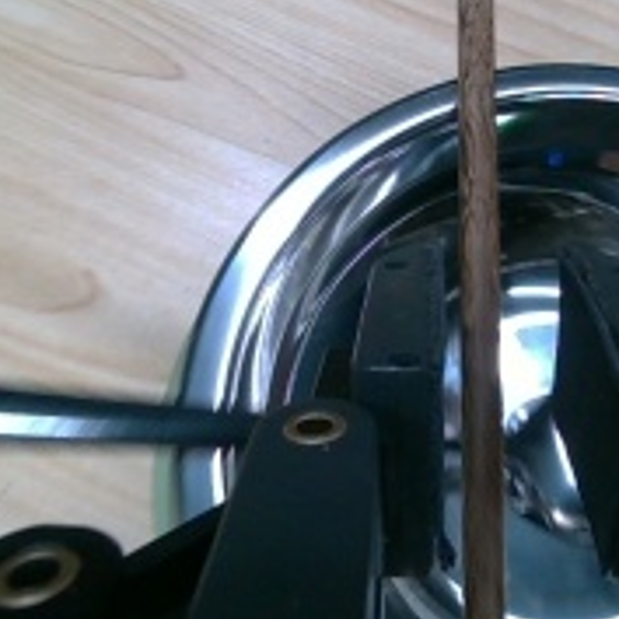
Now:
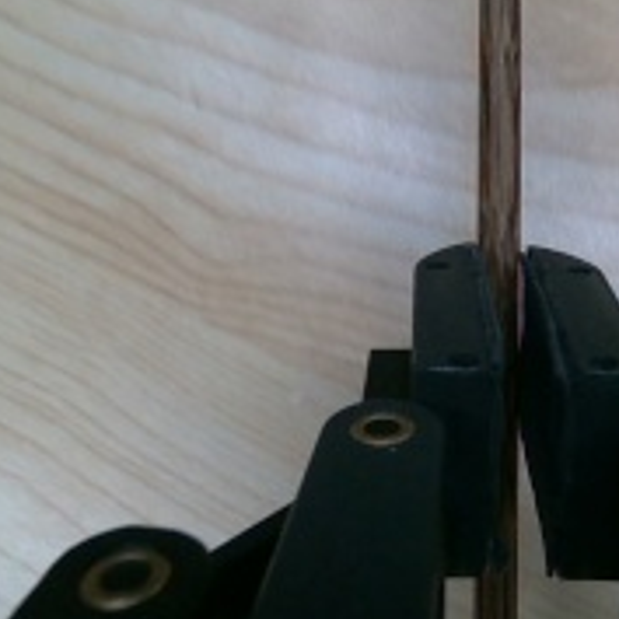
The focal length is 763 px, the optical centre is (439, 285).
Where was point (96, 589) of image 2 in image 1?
on the gripper
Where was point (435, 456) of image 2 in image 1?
on the gripper
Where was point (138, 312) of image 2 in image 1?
out of view
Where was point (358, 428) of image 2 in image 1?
on the gripper
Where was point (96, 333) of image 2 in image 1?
out of view
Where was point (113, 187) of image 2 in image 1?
out of view
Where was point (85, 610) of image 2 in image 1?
on the gripper
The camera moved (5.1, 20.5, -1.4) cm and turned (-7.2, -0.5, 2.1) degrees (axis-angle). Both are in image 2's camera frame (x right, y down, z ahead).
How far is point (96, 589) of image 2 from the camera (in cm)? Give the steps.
In image 1: it moves with the camera, so can't triangulate
Depth ≈ 5.7 cm
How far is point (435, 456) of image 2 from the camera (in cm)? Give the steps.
In image 1: it moves with the camera, so can't triangulate
Depth ≈ 6.7 cm
